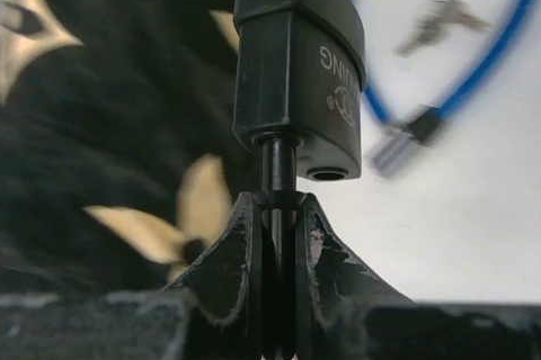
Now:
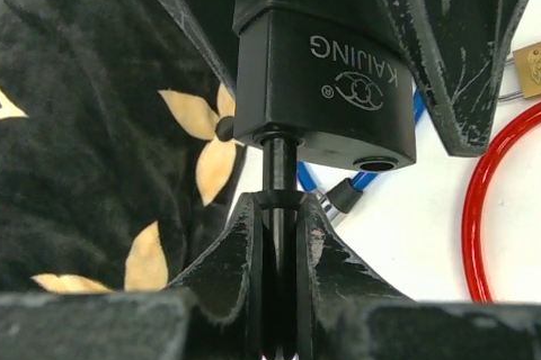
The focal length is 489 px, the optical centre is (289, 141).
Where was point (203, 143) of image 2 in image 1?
hidden
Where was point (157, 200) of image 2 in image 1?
[213, 132]
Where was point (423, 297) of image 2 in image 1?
[518, 245]
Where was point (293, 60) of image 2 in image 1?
moved
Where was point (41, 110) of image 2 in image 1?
[95, 38]
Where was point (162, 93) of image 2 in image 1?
[217, 15]
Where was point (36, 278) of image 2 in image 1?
[94, 211]
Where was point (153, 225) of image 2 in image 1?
[210, 159]
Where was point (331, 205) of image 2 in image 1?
[413, 137]
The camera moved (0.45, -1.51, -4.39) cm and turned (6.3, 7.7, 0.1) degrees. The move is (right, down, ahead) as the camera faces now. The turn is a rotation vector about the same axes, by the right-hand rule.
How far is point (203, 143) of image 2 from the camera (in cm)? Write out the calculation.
Match in image 1: hidden, so can't triangulate
Depth by eye ≈ 50.3 cm
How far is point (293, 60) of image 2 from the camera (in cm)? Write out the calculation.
Match in image 1: it moved, so can't triangulate
Depth by eye ≈ 11.6 cm
